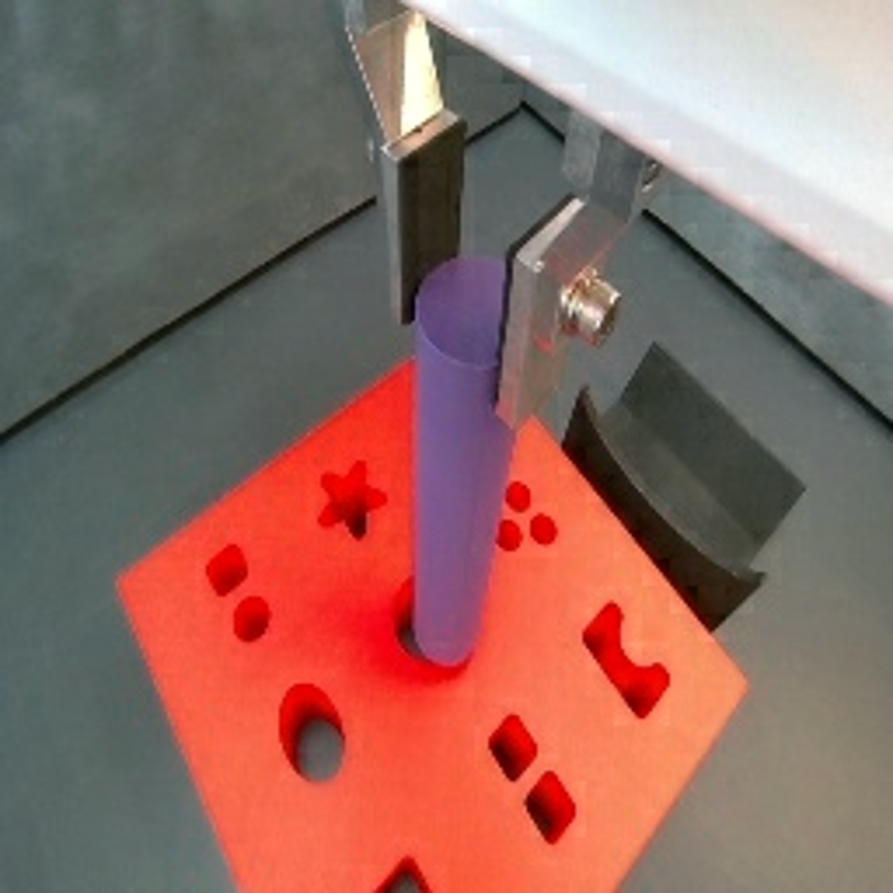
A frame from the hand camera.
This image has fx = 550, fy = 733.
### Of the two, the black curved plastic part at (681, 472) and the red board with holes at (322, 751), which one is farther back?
black curved plastic part

